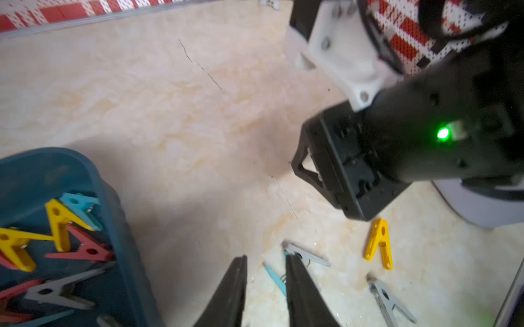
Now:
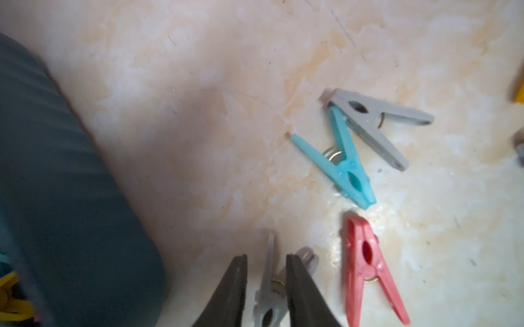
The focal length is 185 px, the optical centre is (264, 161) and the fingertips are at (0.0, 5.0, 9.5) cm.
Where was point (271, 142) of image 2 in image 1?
[253, 268]
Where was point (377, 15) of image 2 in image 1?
[307, 207]
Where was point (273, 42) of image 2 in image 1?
[259, 210]
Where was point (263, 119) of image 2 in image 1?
[250, 253]
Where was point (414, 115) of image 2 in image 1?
[323, 260]
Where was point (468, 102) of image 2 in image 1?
[346, 255]
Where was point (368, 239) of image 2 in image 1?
out of view
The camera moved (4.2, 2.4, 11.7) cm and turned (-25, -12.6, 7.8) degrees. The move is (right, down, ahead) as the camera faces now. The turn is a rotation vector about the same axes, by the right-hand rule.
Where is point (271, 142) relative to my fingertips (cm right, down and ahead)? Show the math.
Same point in image 1: (253, 268)
Lens distortion: small, but non-square pixels can throw off triangulation
Depth ≈ 11.8 cm
Right of the camera = (x − centre x) × depth / focal length = (271 − 264) × 11.8 / 185 = 0.4 cm
Down from the camera = (y − centre y) × depth / focal length = (142 − 161) × 11.8 / 185 = -1.2 cm
From the fingertips = (right, down, depth) − fingertips = (0.4, -1.2, 11.8) − (0.0, 5.0, 9.5) = (0.4, -6.2, 2.3) cm
Would closing now pinch that exact spot? no
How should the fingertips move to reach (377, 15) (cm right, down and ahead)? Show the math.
Same point in image 1: (307, 207)
Lens distortion: small, but non-square pixels can throw off triangulation
Depth ≈ 11.5 cm
Right of the camera ≈ 7.1 cm
Down from the camera ≈ -8.6 cm
From the fingertips = (right, down, depth) − fingertips = (7.1, -8.6, 11.5) − (0.0, 5.0, 9.5) = (7.1, -13.6, 2.0) cm
Would closing now pinch that exact spot? no
